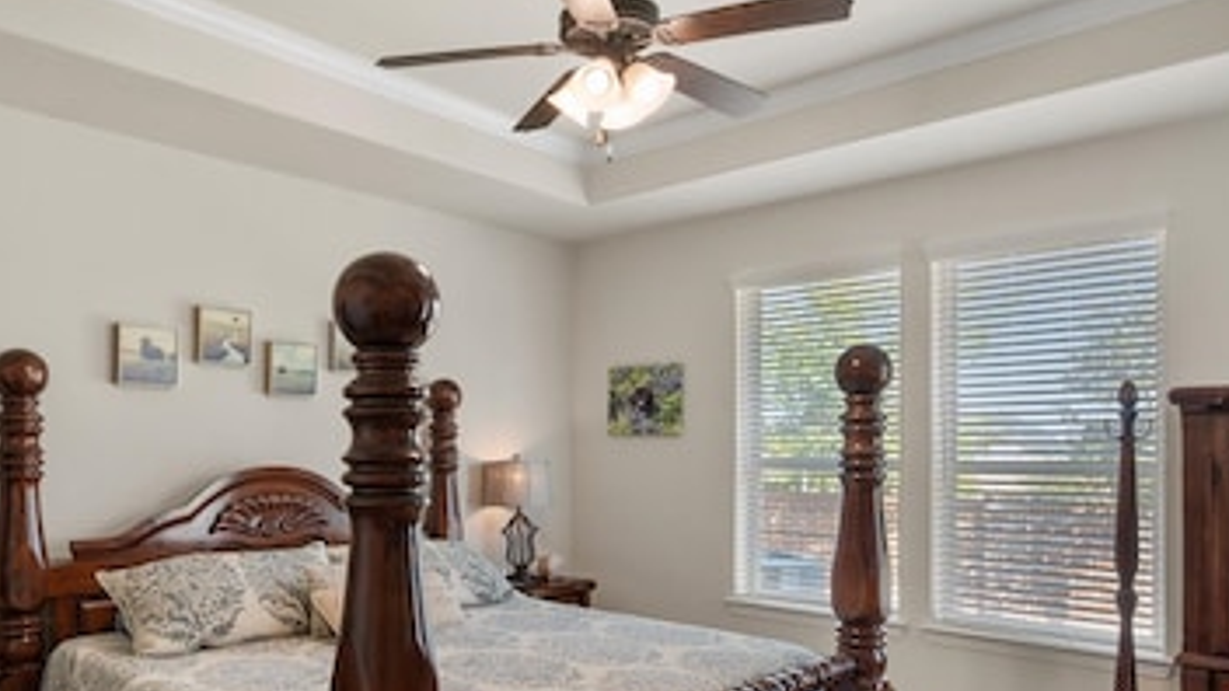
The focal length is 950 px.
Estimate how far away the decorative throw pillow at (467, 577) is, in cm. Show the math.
Edge pixels: (430, 538), (496, 604)
True span ≈ 39.5 cm
Span in pixels = sqrt((496 - 430)^2 + (604 - 538)^2) = 93 px
Distance = focal length * true span / span in pixels = 950 * 39.5 / 93 = 403.5 cm
